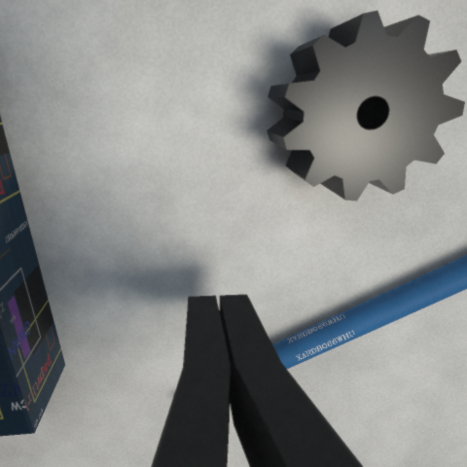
1. What is the depth gap between the gripper fingertips and the surface at (153, 143), along the approach direction only?
a. 5 cm
b. 10 cm
c. 2 cm
c
2. Report the horizontal and vertical correction that brings the gripper in line with the gear.
a. left 4 cm / up 6 cm
b. right 4 cm / down 6 cm
c. right 4 cm / up 6 cm
d. left 4 cm / down 6 cm
c
3. you need to point at the surface at (153, 143) - up or down in your camera picture?
a. down
b. up
b
4. The surface at (153, 143) right of the gripper?
a. Yes
b. No
b
5. Along the hand's own axes, what displacement gets it to the surface at (344, 374)?
a. right 5 cm / up 4 cm / forward 2 cm
b. left 5 cm / down 4 cm / forward 2 cm
c. right 5 cm / down 4 cm / forward 2 cm
d. left 5 cm / up 4 cm / forward 2 cm
c
6. Should the arm shift up or down, in the image from its camera, to be aimed at the surface at (37, 143)?
a. down
b. up
b
7. fingers to the pen how far
a. 6 cm
b. 4 cm
a
